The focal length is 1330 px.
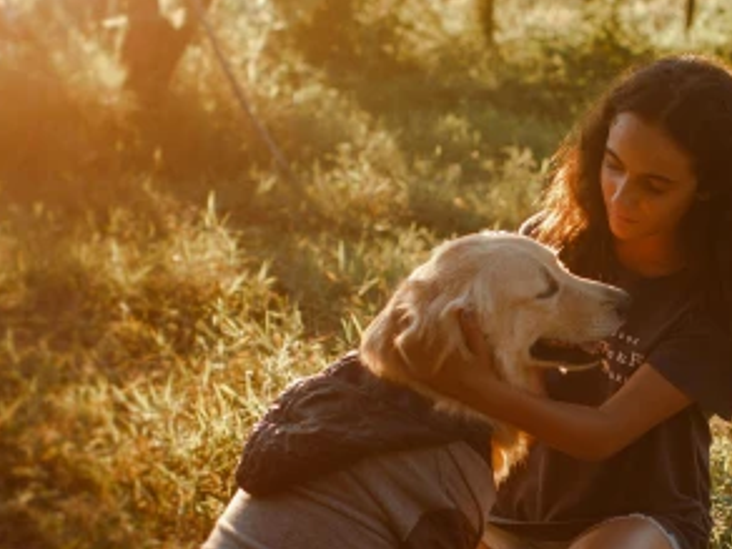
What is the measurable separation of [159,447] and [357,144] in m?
4.20

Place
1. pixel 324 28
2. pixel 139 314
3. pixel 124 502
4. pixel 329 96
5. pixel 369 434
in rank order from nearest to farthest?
1. pixel 369 434
2. pixel 124 502
3. pixel 139 314
4. pixel 329 96
5. pixel 324 28

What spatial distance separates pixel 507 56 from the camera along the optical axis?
11.1 m

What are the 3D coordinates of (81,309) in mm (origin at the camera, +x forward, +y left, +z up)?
(5249, 1039, -137)

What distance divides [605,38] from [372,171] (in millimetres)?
4453

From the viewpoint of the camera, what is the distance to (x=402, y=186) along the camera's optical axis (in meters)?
6.93

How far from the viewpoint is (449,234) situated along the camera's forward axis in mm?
6366

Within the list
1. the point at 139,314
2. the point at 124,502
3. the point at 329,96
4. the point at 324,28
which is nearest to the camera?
the point at 124,502

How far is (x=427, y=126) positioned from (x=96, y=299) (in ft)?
12.6

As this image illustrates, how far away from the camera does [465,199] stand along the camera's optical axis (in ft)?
22.4

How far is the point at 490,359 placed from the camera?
2740 millimetres

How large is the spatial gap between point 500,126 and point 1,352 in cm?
477

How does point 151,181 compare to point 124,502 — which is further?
point 151,181

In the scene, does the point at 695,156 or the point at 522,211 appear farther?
the point at 522,211

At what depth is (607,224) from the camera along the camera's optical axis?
130 inches

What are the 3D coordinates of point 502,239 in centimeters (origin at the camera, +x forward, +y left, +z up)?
(285, -29, 8)

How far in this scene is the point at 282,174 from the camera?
725 cm

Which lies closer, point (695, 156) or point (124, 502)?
point (695, 156)

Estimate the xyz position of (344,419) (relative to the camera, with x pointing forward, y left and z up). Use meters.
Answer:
(2.57, 0.04, -0.28)

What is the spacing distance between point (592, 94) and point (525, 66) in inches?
38.6

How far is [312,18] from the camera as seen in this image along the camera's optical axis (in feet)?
35.9

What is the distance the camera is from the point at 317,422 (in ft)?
8.39

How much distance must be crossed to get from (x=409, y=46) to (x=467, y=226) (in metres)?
4.79
